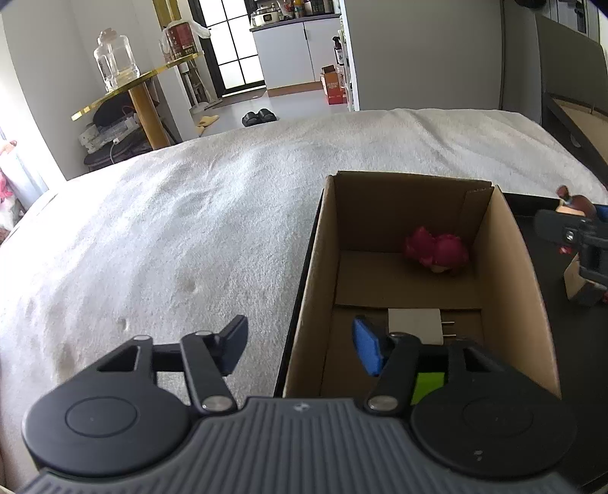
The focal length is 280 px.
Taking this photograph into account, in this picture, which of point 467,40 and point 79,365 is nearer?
point 79,365

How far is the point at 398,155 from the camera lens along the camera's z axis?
0.424 meters

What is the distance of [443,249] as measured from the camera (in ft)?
0.704

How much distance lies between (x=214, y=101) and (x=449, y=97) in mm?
2407

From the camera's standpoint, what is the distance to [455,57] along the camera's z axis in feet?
3.362

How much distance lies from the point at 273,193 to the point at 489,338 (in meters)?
0.331

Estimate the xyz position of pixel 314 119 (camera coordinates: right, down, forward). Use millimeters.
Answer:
(37, -301, 593)

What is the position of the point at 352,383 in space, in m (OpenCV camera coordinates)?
(0.039, 0.095, 0.186)

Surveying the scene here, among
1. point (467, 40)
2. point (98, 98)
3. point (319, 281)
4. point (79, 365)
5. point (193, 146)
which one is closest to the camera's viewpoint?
point (319, 281)

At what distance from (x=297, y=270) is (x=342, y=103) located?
76.23 inches

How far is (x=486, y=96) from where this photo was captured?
113.7 centimetres

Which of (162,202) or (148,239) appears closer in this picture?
(148,239)

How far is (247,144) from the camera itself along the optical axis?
0.567 meters

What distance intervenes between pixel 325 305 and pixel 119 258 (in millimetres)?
340

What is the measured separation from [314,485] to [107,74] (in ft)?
3.053

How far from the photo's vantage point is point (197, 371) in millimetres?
72

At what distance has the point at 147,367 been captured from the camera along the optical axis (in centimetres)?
7.1

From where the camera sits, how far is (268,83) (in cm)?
227.1

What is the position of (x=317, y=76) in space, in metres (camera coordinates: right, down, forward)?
(0.171, -1.569, 2.173)

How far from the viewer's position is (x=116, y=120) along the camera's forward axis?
1169 mm

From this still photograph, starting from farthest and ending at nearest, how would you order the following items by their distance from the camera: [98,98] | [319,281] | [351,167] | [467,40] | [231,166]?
[98,98] > [467,40] > [231,166] > [351,167] > [319,281]

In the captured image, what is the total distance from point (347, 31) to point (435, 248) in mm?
1365

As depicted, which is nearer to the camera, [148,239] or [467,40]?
[148,239]
